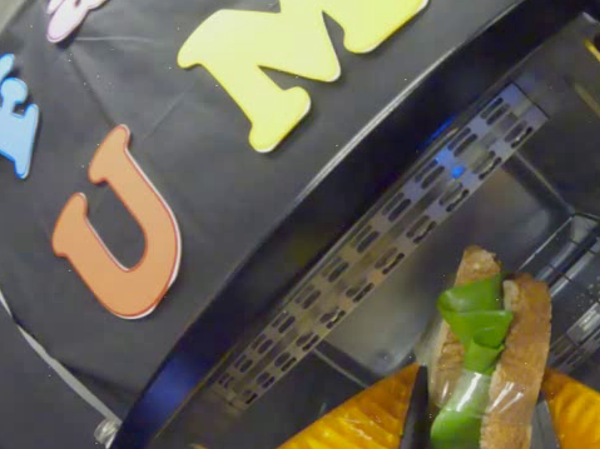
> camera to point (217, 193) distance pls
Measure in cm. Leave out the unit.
61.0
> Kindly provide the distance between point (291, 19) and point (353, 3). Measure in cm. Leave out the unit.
9.8
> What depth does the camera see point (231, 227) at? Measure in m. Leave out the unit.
0.609
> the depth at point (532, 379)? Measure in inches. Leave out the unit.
3.6
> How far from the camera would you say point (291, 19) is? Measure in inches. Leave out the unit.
21.6
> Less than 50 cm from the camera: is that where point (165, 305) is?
nope
